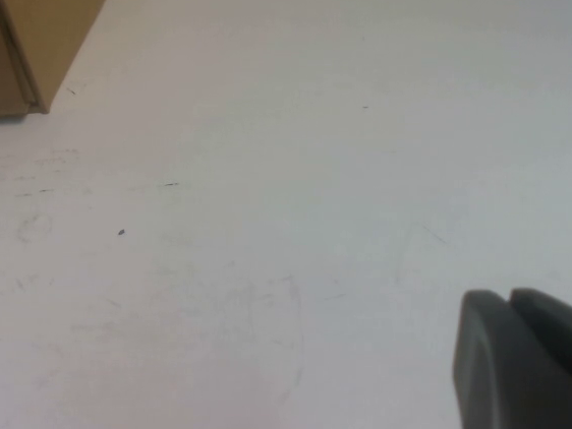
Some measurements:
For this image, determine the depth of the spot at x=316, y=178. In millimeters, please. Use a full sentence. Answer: Looking through the camera, the spot at x=316, y=178 is about 354 mm away.
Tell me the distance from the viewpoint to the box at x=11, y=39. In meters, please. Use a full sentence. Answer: From where the picture was taken, the box at x=11, y=39 is about 0.382 m away.
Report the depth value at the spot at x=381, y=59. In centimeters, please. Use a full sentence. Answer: The spot at x=381, y=59 appears at a camera distance of 46.1 cm.
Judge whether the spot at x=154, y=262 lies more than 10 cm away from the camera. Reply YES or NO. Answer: YES
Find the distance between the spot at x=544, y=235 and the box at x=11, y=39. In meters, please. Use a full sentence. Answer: The 3D distance between the spot at x=544, y=235 and the box at x=11, y=39 comes to 0.329 m.
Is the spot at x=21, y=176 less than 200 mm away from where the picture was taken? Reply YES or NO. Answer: NO
